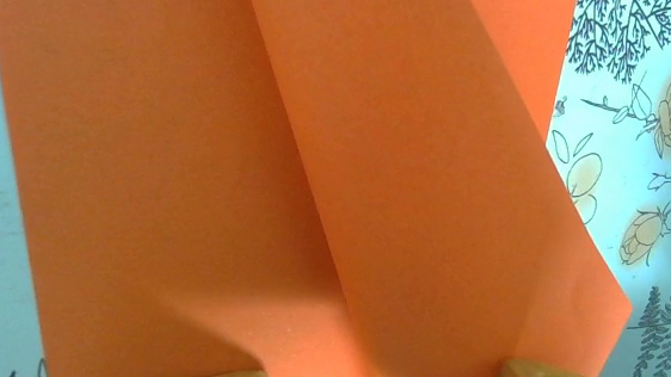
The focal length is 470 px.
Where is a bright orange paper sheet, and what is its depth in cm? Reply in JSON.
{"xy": [434, 257], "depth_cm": 8.8}
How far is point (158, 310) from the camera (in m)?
0.08
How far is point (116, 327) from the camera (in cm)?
7.5
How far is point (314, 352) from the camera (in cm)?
9.2
